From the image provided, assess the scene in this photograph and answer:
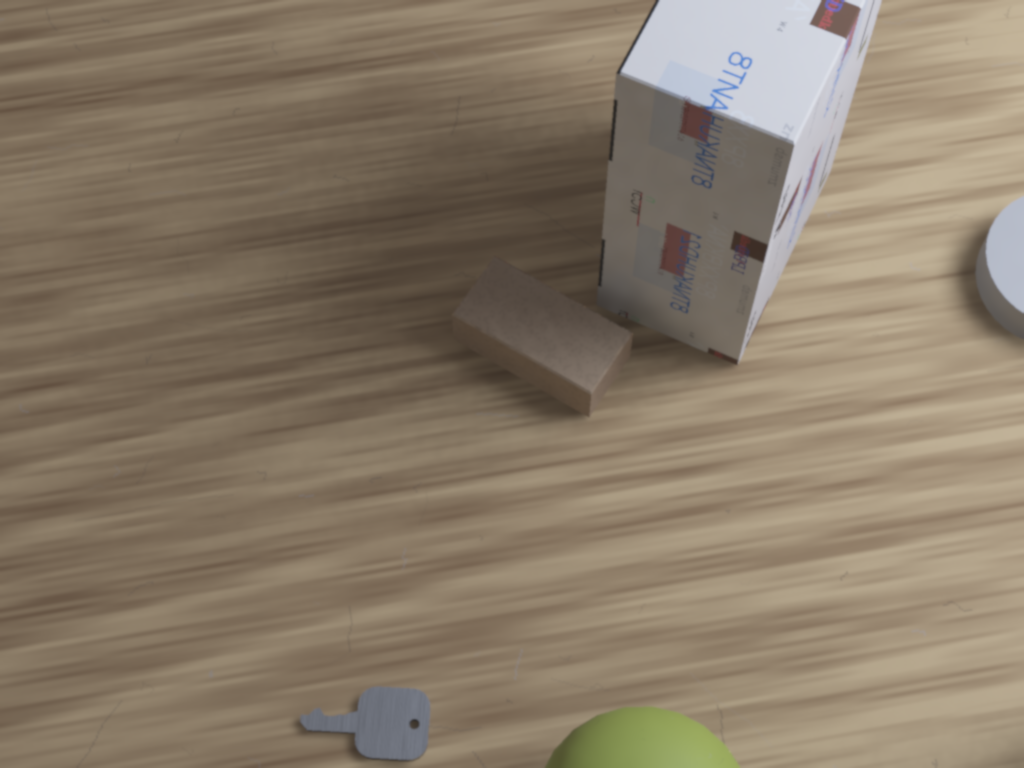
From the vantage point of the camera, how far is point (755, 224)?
648 millimetres

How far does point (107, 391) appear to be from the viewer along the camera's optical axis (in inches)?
29.43

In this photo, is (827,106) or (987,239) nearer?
(827,106)

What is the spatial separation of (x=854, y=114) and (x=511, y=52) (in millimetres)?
154

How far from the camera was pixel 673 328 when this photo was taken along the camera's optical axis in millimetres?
748

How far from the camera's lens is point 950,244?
2.538 feet

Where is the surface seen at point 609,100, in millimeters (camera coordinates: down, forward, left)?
(-125, 804, -43)

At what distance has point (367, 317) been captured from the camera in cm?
76.1

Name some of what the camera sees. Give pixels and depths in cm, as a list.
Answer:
- key [381, 723]: 68.7 cm

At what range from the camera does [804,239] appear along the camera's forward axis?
775 millimetres

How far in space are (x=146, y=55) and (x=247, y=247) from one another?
0.110 m

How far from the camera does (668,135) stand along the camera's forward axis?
623 millimetres

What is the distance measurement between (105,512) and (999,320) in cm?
37.3

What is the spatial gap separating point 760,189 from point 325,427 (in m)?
0.215

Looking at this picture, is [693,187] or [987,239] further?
[987,239]

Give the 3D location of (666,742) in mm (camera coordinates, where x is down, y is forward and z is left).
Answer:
(122, 621, -53)

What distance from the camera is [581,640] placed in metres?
0.704
